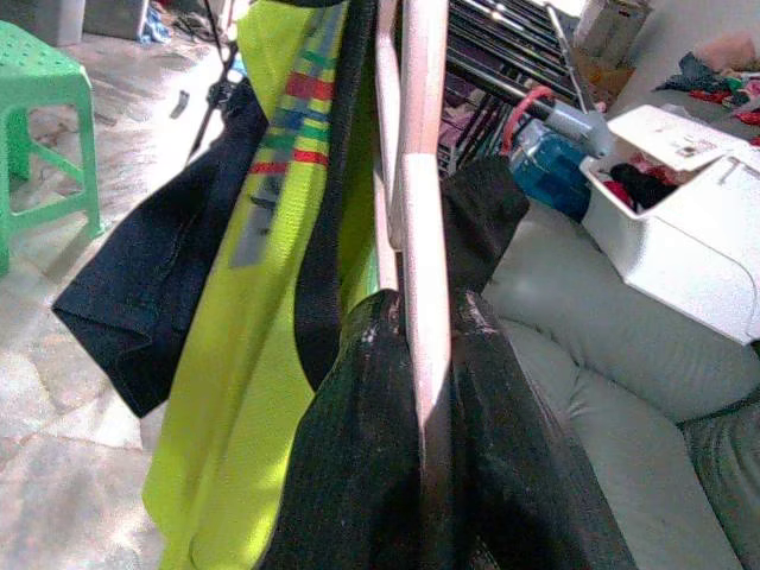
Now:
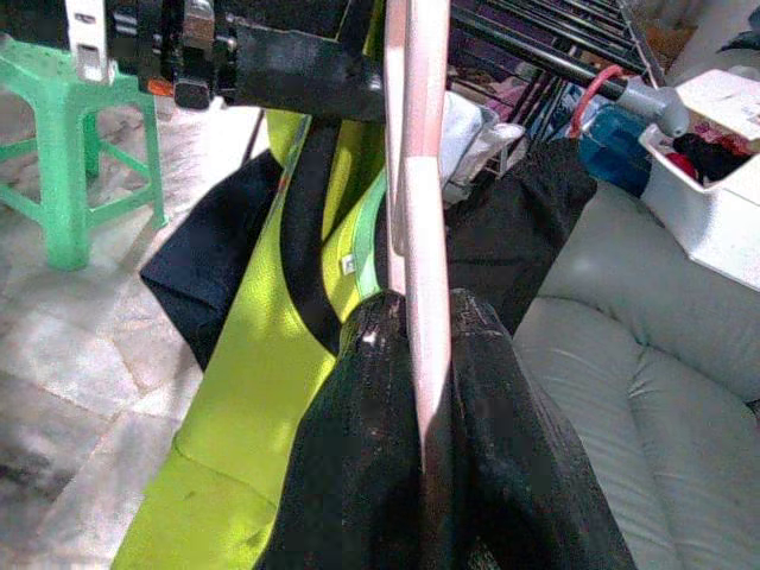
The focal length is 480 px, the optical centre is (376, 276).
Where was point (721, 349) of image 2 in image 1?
[653, 371]
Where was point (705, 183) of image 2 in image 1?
[639, 210]
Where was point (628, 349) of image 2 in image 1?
[567, 371]
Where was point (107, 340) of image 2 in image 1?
[23, 355]
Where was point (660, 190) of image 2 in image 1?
[598, 216]
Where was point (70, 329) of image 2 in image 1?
out of view
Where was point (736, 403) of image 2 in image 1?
[667, 423]
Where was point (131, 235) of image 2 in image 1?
[60, 243]
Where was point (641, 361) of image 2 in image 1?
[579, 383]
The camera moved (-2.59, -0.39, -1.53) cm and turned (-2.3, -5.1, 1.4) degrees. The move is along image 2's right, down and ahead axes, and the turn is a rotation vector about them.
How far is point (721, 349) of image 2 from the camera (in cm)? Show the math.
Same point in image 1: (653, 371)
Lens distortion: small
Corrected for the turn = (653, 371) rotated by (2.3, 5.1, -1.4) degrees = (713, 348)
Parallax in x = 713 - 721 = -8 px, too small to triangulate
Depth ≈ 83.5 cm
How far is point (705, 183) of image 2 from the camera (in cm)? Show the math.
Same point in image 1: (639, 210)
Lens distortion: small
Corrected for the turn = (639, 210) rotated by (2.3, 5.1, -1.4) degrees = (698, 179)
Parallax in x = 698 - 705 = -7 px, too small to triangulate
Depth ≈ 88.3 cm
